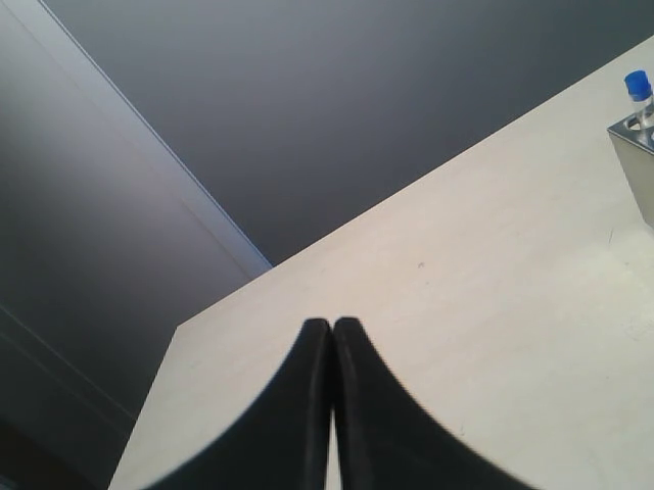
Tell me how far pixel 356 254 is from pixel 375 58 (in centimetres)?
42.2

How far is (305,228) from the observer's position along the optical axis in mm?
1051

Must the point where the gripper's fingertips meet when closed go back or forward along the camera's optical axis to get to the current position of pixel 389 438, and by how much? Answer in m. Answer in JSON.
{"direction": "back", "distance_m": 0.050}

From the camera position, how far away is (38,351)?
1.166m

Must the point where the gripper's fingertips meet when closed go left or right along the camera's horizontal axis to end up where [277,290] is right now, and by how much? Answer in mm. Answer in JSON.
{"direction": "left", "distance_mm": 69}

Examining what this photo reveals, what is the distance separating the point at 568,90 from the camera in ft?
2.196

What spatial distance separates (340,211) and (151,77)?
0.438 metres

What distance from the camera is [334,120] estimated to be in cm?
95.0

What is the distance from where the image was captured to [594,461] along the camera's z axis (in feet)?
0.931

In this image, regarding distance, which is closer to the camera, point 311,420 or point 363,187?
point 311,420

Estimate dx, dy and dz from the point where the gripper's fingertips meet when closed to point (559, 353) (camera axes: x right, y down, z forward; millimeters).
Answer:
(160, 59, 232)

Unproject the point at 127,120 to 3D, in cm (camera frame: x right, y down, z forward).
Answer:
(-36.8, -18.9, 94.1)

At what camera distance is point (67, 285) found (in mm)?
1139

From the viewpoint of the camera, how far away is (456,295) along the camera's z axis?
46.7 cm

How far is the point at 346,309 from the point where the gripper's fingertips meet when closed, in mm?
446

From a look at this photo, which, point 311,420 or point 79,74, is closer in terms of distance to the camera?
point 311,420

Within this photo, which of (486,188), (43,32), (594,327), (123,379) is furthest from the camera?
(123,379)

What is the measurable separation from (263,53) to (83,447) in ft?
3.455

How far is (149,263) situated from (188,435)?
2.006 ft

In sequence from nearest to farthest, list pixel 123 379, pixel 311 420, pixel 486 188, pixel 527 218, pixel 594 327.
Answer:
pixel 311 420 → pixel 594 327 → pixel 527 218 → pixel 486 188 → pixel 123 379

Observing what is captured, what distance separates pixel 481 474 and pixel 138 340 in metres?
1.262

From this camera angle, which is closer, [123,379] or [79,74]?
[79,74]

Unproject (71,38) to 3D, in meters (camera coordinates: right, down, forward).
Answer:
(-0.436, -0.316, 0.871)

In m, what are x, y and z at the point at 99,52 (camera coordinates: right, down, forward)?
(-0.392, -0.296, 0.883)

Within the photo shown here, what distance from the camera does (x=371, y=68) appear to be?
0.911 metres

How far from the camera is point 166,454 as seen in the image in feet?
1.772

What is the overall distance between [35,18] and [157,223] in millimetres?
417
